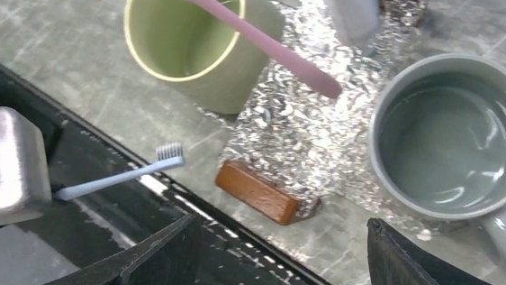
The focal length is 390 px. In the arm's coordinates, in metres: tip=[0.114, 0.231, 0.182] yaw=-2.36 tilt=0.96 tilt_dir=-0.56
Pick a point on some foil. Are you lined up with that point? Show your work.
Foil: at (299, 131)
Going straight down, the gripper lands at: (355, 208)
Error right in the picture ≈ -0.026 m
Error up in the picture ≈ 0.053 m
Picture right, in the arm's axes = (cos(yaw), sin(yaw)) = (cos(-2.36), sin(-2.36)) = (-0.710, -0.704)
Picture up, in the arm's axes = (-sin(yaw), cos(yaw)) = (0.704, -0.710)
Move = error right * picture right + error up * picture up = -0.026 * (-0.710, -0.704) + 0.053 * (0.704, -0.710) = (0.056, -0.019) m
Target = tip + move = (0.114, 0.231) + (0.056, -0.019) = (0.170, 0.212) m
Distance to move = sqrt(0.056^2 + (-0.019)^2) = 0.059 m
Lined up (within 0.02 m)? 0.059 >= 0.02, so no
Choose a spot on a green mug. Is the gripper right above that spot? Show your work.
Green mug: at (190, 50)
Going straight down, the gripper lands at: (355, 208)
Error right in the picture ≈ -0.143 m
Error up in the picture ≈ 0.137 m
Picture right, in the arm's axes = (cos(yaw), sin(yaw)) = (cos(-2.36), sin(-2.36)) = (-0.710, -0.704)
Picture up, in the arm's axes = (-sin(yaw), cos(yaw)) = (0.704, -0.710)
Move = error right * picture right + error up * picture up = -0.143 * (-0.710, -0.704) + 0.137 * (0.704, -0.710) = (0.198, 0.003) m
Target = tip + move = (0.114, 0.231) + (0.198, 0.003) = (0.312, 0.234) m
Distance to move = sqrt(0.198^2 + 0.003^2) = 0.198 m
Lined up (within 0.02 m)? 0.198 >= 0.02, so no
